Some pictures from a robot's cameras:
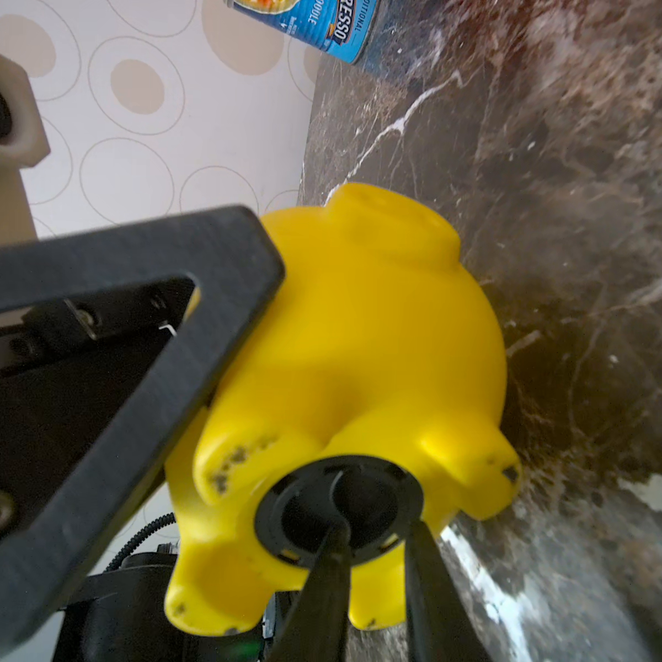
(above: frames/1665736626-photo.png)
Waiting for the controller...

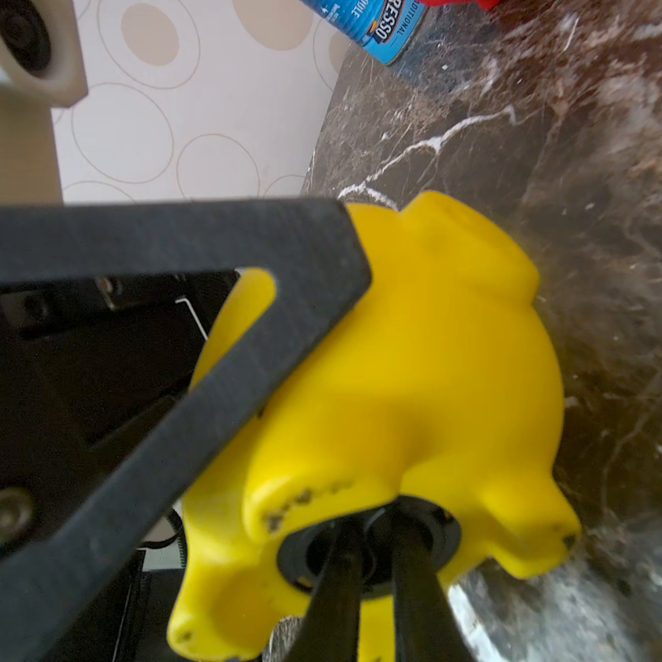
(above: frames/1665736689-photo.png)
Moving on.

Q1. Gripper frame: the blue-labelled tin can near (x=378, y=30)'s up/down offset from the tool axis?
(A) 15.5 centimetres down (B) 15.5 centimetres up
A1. B

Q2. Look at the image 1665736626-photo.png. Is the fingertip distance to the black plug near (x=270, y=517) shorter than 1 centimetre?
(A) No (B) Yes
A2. A

